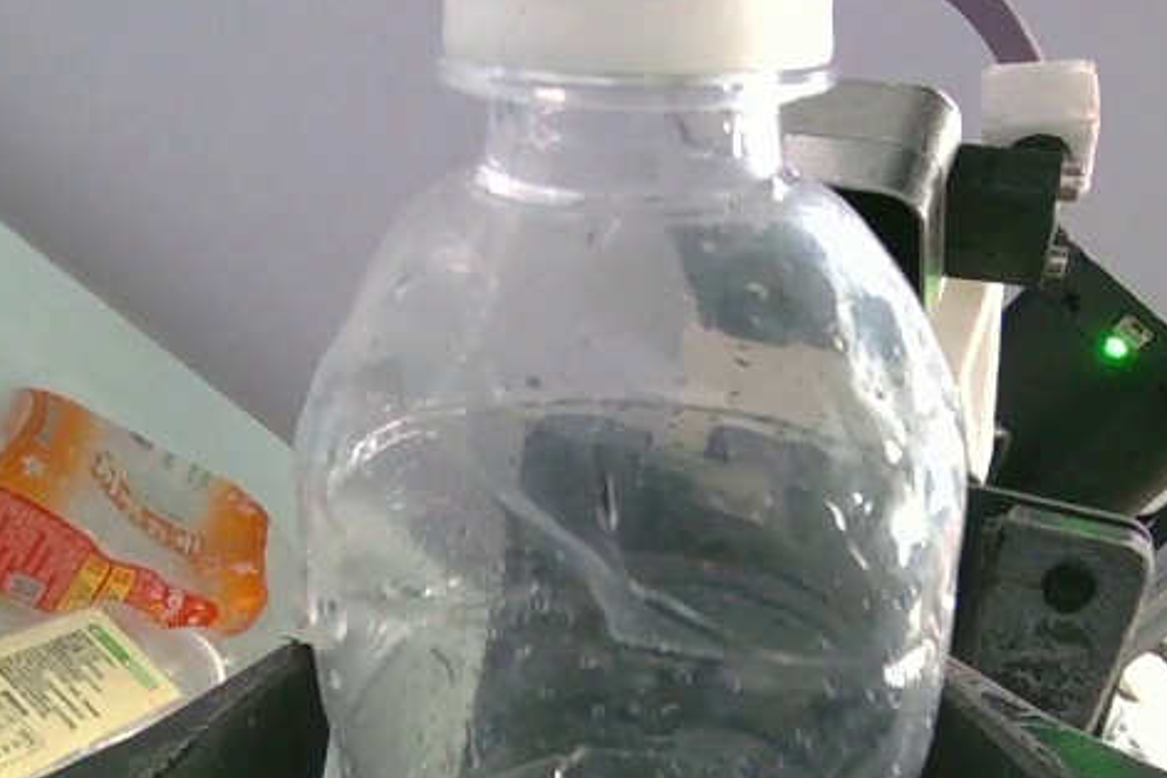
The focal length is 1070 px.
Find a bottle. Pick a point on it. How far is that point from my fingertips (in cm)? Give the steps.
Where the fingertips would meet: at (594, 659), depth ≈ 14.9 cm
Bottle: at (630, 424), depth ≈ 8.1 cm
Forward = object depth - fingertip depth = 8.1 - 14.9 = -6.8 cm
Right of the fingertips ≈ 0.4 cm
Down from the fingertips ≈ -2.6 cm
Distance = √(forward² + right² + down²) = √((-6.8)² + 0.4² + (-2.6)²) = 7.3 cm
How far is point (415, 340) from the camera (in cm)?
8.5
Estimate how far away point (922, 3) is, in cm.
62.6
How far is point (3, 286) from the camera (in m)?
0.666
